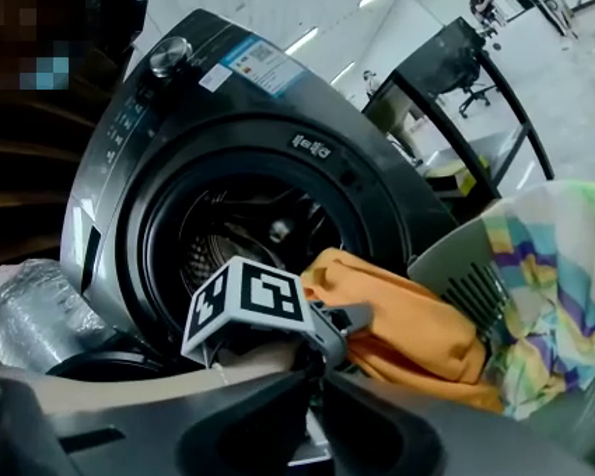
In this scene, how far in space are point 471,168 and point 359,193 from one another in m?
0.606

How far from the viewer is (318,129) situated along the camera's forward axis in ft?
0.891

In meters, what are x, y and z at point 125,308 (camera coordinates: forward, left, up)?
(0.317, 0.315, -0.116)

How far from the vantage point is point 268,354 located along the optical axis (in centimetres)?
14.9

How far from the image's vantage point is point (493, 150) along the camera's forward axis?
0.642m

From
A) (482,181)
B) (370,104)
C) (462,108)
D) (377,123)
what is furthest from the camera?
(462,108)

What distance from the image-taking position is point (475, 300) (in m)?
0.267

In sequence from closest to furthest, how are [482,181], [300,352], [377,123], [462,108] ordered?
[300,352], [482,181], [377,123], [462,108]

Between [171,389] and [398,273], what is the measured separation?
1.056 feet

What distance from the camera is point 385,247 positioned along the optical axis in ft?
1.005

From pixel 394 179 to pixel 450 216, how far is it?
0.396 ft

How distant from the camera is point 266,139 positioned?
0.278 meters

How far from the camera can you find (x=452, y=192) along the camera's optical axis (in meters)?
0.678

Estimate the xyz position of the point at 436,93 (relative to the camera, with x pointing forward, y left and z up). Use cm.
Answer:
(51.0, -40.2, 45.6)

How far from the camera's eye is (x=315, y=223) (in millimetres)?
751

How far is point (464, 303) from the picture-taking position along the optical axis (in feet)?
0.906

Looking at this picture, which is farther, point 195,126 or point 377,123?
point 377,123

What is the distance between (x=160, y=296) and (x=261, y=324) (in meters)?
0.297

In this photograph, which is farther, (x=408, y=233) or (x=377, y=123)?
(x=377, y=123)

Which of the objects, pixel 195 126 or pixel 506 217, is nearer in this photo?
pixel 506 217

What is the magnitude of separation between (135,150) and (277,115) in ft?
0.705

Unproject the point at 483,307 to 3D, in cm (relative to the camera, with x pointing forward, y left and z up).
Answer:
(26.7, -31.6, -11.0)

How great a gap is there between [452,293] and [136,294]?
53.8cm
